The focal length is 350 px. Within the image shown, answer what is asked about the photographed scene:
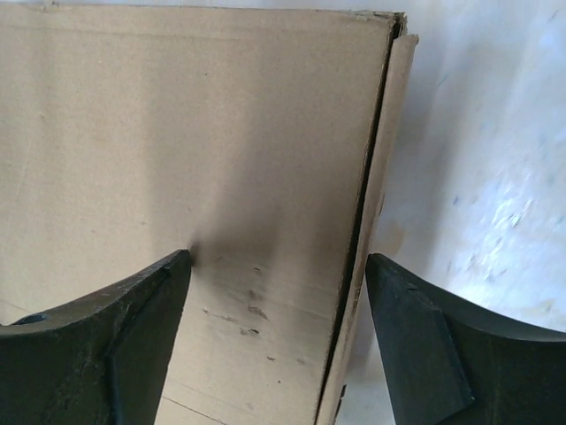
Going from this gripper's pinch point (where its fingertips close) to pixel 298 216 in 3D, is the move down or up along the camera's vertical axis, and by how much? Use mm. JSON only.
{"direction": "up", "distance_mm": 20}

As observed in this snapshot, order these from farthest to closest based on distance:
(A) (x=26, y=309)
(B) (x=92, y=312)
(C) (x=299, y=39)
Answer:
(A) (x=26, y=309)
(C) (x=299, y=39)
(B) (x=92, y=312)

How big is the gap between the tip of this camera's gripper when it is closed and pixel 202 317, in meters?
0.043

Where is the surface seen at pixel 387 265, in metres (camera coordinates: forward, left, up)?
(0.126, -0.038, -0.018)

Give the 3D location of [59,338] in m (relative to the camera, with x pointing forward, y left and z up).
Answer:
(0.061, 0.040, -0.022)

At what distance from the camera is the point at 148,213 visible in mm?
153

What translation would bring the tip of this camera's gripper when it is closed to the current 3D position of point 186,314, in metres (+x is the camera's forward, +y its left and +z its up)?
(0.011, 0.041, -0.026)

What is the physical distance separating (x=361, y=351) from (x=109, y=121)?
18.0 cm

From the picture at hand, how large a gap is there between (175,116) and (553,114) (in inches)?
6.18

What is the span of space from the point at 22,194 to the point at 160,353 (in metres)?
0.127

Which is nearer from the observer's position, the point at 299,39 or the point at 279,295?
the point at 299,39

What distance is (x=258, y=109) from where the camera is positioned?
0.412ft

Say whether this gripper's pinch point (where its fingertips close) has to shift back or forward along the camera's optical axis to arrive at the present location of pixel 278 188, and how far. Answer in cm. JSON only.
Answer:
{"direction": "back", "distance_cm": 1.9}

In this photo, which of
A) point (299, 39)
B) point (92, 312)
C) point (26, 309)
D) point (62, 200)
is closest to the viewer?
point (92, 312)

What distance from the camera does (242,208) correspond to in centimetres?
13.7

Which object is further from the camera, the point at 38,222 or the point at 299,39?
the point at 38,222

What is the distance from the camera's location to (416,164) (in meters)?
0.168

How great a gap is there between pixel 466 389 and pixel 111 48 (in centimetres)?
16.5

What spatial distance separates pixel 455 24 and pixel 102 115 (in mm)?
159

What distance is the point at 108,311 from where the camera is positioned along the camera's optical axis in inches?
3.21

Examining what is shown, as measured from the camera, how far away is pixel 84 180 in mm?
161

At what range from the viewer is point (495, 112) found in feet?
0.497

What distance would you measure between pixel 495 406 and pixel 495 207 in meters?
0.119

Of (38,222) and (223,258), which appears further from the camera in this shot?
(38,222)

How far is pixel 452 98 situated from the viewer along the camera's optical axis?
15.6 cm

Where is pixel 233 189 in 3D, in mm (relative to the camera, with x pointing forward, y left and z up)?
(137, 20, 10)

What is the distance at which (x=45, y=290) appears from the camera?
7.45 inches
